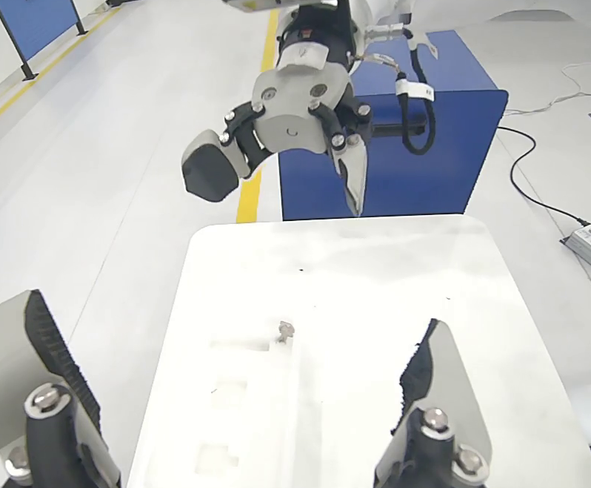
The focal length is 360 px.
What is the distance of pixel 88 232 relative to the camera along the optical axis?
171.3 cm

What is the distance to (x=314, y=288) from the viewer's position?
0.646 m

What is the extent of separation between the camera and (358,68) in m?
0.821

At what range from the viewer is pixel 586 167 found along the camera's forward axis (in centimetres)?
194.5

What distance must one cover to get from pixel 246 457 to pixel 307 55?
0.420m

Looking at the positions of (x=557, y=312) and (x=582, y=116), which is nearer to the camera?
(x=557, y=312)

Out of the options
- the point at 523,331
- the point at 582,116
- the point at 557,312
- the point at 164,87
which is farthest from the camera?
the point at 164,87

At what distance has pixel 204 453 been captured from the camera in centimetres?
40.5

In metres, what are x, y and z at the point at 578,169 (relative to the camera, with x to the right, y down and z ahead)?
(1.382, -0.360, 1.934)

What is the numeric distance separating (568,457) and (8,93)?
15.225 ft

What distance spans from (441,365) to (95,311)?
1.532m

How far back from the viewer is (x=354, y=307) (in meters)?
0.614

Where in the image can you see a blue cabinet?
[442,150]

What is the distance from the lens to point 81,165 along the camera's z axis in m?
2.201

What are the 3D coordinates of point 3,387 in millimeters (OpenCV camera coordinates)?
(-67, 32, 68)

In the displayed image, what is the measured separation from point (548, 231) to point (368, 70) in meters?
1.265

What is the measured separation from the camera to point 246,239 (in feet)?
2.463

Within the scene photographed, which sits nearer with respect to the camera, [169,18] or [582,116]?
[582,116]
